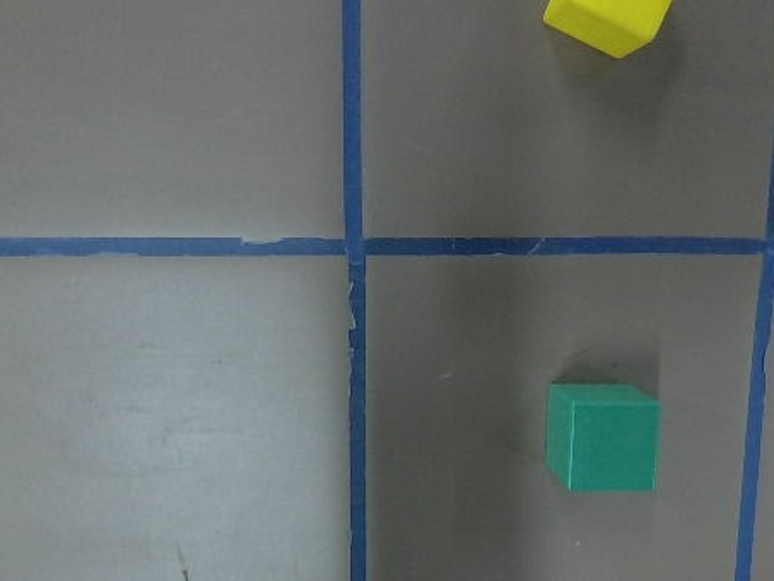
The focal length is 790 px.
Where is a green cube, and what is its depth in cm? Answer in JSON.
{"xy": [602, 426], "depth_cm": 41.7}
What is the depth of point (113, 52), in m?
0.416
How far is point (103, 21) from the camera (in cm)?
41.3
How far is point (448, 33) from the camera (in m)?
0.424
